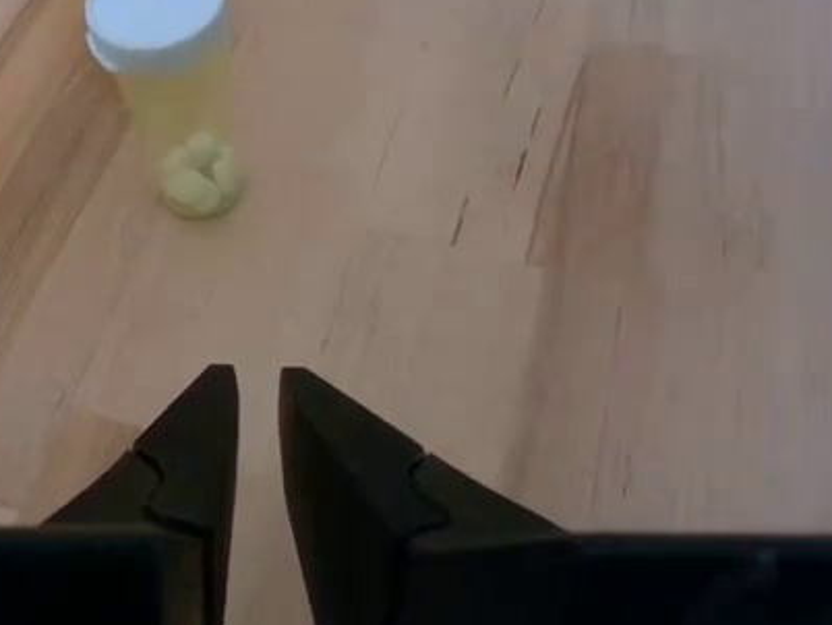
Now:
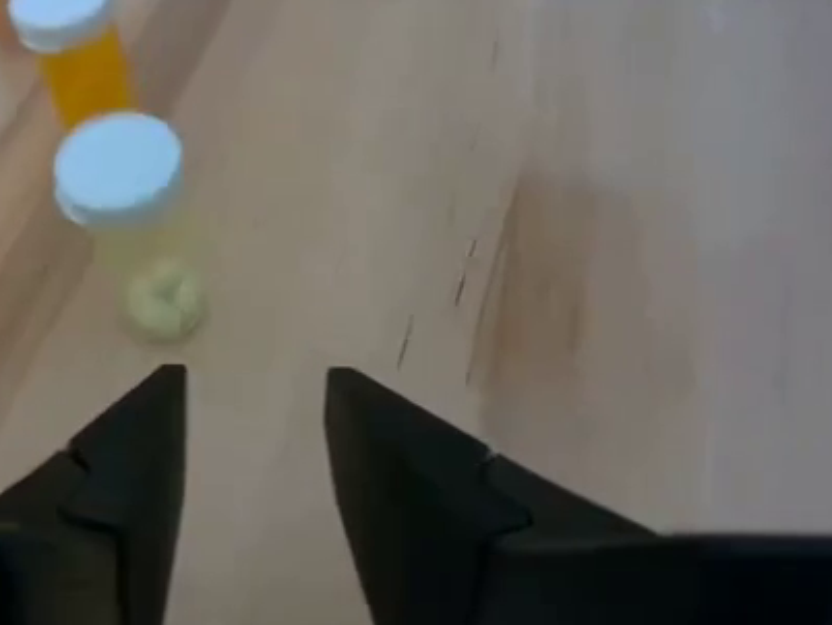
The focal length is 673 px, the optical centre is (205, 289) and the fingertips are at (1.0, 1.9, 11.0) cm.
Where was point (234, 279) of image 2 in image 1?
[275, 149]
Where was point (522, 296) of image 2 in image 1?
[589, 170]
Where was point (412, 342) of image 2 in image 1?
[468, 219]
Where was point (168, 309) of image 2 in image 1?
[206, 184]
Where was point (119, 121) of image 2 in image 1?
out of view
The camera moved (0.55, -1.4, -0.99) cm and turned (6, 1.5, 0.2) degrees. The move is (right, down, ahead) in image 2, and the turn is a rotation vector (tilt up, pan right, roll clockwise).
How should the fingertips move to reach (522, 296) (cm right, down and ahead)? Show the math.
Match in image 1: (589, 170)
Lens distortion: small
With the camera's turn undone = (589, 170) rotated by (-6, -1.5, -0.2) degrees = (561, 242)
Parallax in y = 242 - 296 = -54 px
Pixels from centre = 242 - 289 = -47 px
Depth = (focal length · move down - pixels from centre · move ahead) / parallax = (673 · (-1.4) - (-47) · (-0.99)) / (-54) = (-942.2 - 46.53) / (-54) = -988.73 / (-54) = 18.3 cm
Right of the camera = (x - centre x) · depth / focal length = (522 - 205) · 18.3 / 673 = 8.6 cm
Down from the camera = (y - centre y) · depth / focal length = (296 - 289) · 18.3 / 673 = 0.2 cm
From the fingertips = (right, down, depth) - fingertips = (8.6, 0.2, 18.3) - (1.0, 1.9, 11.0) = (7.6, -1.7, 7.3) cm
If I closed now, would that point be between the fingertips? no
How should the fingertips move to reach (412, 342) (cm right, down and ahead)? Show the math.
Match in image 1: (468, 219)
Lens distortion: small
With the camera's turn undone = (468, 219) rotated by (-6, -1.5, -0.2) degrees = (446, 289)
Parallax in y = 289 - 342 = -53 px
Pixels from centre = 289 - 289 = 0 px
Depth = (focal length · move down - pixels from centre · move ahead) / parallax = (673 · (-1.4) - 0 · (-0.99)) / (-53) = (-942.2 - 0) / (-53) = -942.2 / (-53) = 17.8 cm
Right of the camera = (x - centre x) · depth / focal length = (412 - 205) · 17.8 / 673 = 5.5 cm
Down from the camera = (y - centre y) · depth / focal length = (342 - 289) · 17.8 / 673 = 1.4 cm
From the fingertips = (right, down, depth) - fingertips = (5.5, 1.4, 17.8) - (1.0, 1.9, 11.0) = (4.5, -0.5, 6.8) cm
If I closed now, would that point be between the fingertips? no
